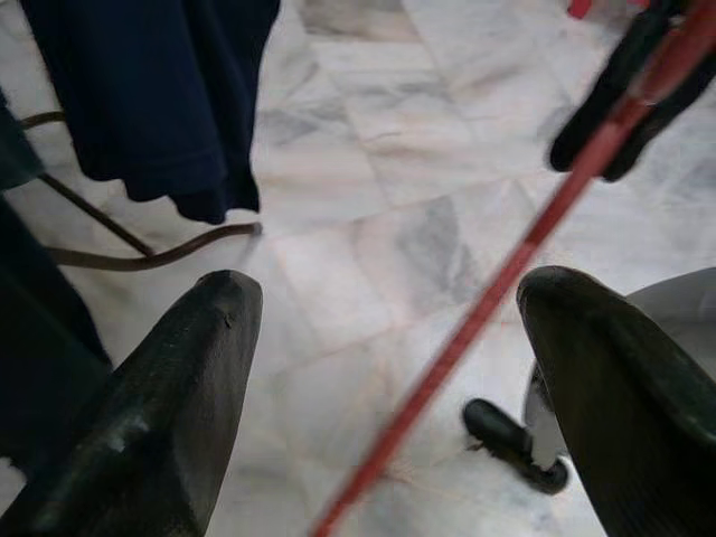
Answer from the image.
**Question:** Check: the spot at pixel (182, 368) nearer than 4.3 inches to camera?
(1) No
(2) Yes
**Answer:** 2

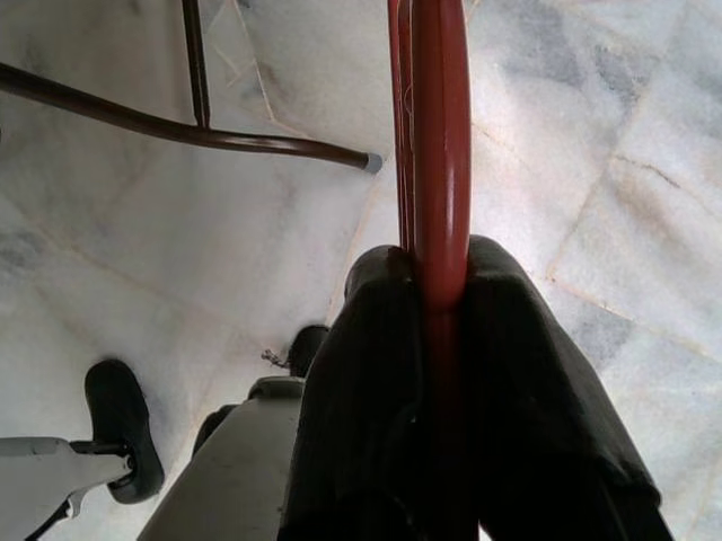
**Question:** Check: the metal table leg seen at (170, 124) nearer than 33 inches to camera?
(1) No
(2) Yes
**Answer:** 2

